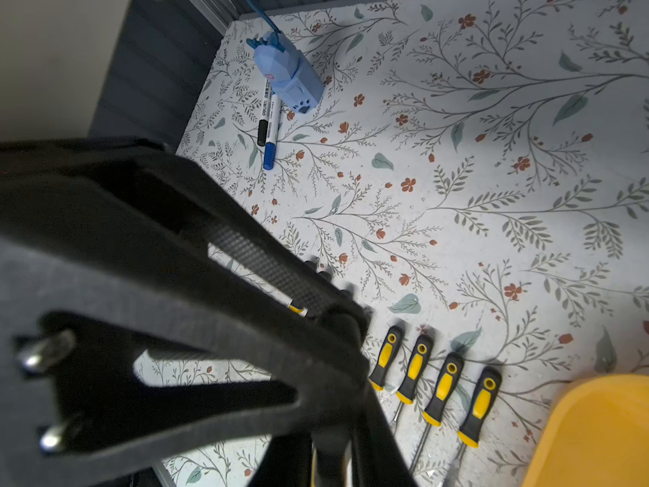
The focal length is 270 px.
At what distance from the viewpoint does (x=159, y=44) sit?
0.55 meters

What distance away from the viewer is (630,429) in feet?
0.60

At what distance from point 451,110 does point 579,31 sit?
12.8 centimetres

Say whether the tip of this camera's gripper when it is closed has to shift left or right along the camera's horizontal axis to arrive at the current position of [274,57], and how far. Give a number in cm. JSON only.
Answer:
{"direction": "left", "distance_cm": 6.7}

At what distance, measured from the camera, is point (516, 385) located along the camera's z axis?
0.734ft

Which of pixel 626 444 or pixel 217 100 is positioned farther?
pixel 217 100

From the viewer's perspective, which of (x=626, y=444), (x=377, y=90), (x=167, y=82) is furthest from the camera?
(x=167, y=82)

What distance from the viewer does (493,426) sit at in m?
0.23

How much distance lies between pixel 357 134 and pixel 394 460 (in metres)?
0.35

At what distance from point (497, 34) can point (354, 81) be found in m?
0.18

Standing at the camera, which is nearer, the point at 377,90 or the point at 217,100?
the point at 377,90

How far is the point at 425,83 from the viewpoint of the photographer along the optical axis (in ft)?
1.07

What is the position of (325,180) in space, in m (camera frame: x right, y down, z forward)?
(0.003, -0.081, 0.374)

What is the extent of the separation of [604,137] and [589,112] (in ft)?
0.09

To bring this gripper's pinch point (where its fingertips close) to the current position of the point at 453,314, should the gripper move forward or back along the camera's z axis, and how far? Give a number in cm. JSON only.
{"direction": "forward", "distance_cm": 16.3}

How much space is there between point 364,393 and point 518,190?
269 mm

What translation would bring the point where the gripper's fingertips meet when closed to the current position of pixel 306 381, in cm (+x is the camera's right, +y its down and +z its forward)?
(-0.9, -2.0, -3.3)

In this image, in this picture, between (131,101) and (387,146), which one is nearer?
(387,146)

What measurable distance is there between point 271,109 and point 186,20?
0.33 meters

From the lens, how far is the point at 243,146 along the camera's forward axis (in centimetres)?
48.2

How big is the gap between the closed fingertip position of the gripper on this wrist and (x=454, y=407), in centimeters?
20.5

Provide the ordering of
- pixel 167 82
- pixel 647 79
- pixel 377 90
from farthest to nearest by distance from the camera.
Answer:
pixel 167 82
pixel 377 90
pixel 647 79

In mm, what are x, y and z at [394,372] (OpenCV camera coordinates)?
(72, 121, 275)

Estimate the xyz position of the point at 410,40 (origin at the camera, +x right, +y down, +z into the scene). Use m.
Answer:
(0.115, -0.250, 0.351)

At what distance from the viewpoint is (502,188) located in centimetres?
26.0

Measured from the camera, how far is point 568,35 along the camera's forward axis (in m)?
0.26

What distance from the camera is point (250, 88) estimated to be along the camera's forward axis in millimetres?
509
